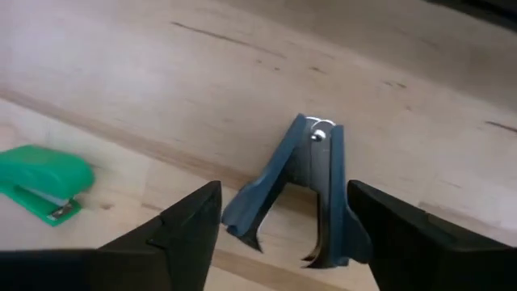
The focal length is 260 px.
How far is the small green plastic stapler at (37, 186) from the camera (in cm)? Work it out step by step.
True size ≈ 2.8 cm
Edges: (26, 209), (55, 150)
Size in the image = √((55 - 26)² + (209 - 150)²) = 66 px
Depth = focal length · true size / size in the image = 260 · 2.8 / 66 = 11.0 cm
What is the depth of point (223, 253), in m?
0.13
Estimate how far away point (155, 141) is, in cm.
11.5
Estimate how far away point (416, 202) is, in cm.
10.9
